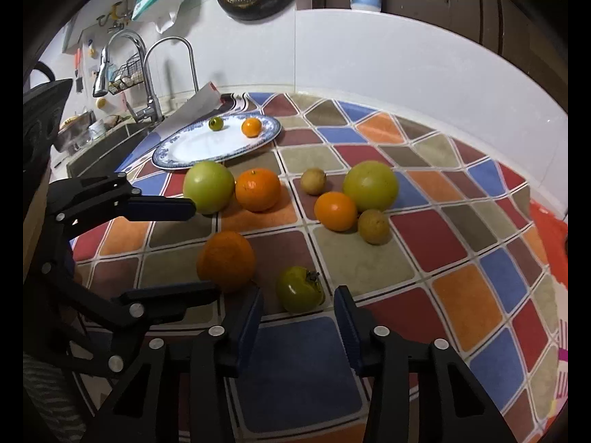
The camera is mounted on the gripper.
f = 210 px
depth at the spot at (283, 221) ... 18.4 cm.
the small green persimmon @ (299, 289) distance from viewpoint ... 11.8 cm.
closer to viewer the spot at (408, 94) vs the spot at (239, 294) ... The spot at (239, 294).
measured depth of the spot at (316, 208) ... 17.3 cm.
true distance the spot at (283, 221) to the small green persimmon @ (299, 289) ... 8.0 cm.
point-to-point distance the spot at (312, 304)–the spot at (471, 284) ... 14.8 cm.
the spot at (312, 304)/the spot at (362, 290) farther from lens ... The spot at (362, 290).
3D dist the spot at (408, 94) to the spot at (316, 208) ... 31.7 cm.
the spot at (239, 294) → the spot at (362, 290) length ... 8.7 cm.
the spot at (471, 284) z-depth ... 13.7 cm.
